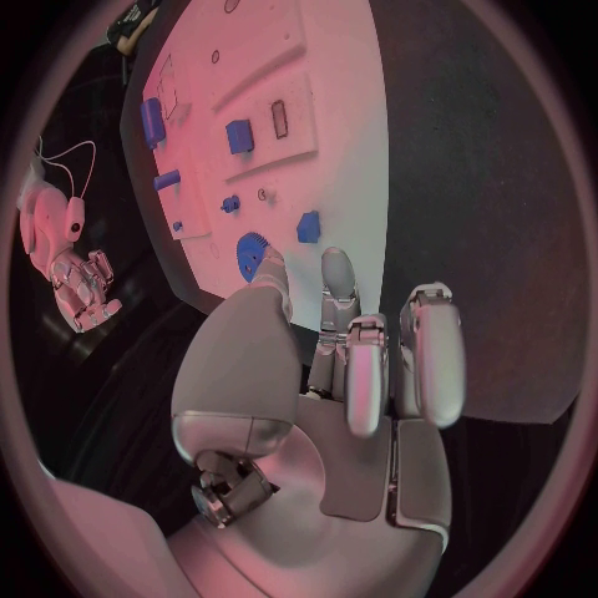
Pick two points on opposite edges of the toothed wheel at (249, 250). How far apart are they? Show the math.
True size: about 4.3 cm
Edge pixels: (240, 270), (258, 234)
Size in the image = sqrt((258 - 240)^2 + (270 - 234)^2) = 40 px
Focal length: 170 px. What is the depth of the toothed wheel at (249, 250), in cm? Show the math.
Distance from the camera = focal length * true size / size in the image = 170 * 4.3 / 40 = 18.3 cm
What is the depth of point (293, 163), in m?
0.122
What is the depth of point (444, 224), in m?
0.089
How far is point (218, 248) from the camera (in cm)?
23.3
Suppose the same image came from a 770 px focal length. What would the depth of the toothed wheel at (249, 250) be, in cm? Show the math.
Distance from the camera = focal length * true size / size in the image = 770 * 4.3 / 40 = 82.8 cm
